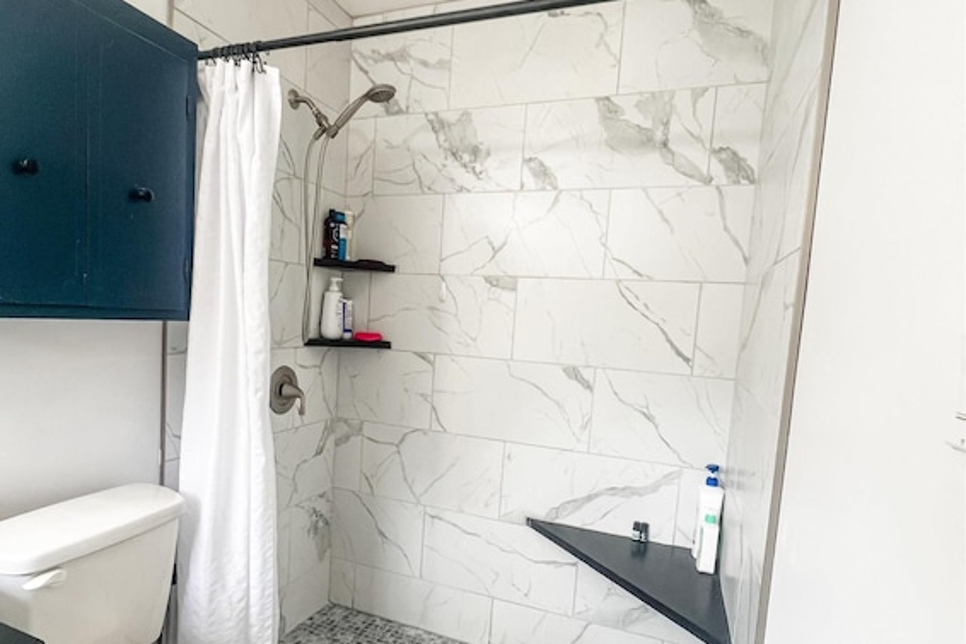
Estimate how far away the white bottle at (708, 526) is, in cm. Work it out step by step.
Edge pixels: (714, 464), (703, 573)
Physical size ~ 33.1 cm
Size in the image = sqrt((714 - 703)**2 + (573 - 464)**2) = 110 px
Focal length ~ 580 px
Distance from the camera = focal length * physical size / size in the image = 580 * 33.1 / 110 = 174.5 cm
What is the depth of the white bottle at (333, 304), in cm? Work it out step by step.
Edge pixels: (332, 276), (331, 340)
Physical size ~ 24.1 cm
Size in the image = sqrt((332 - 331)**2 + (340 - 276)**2) = 64 px
Distance from the camera = focal length * physical size / size in the image = 580 * 24.1 / 64 = 218.4 cm
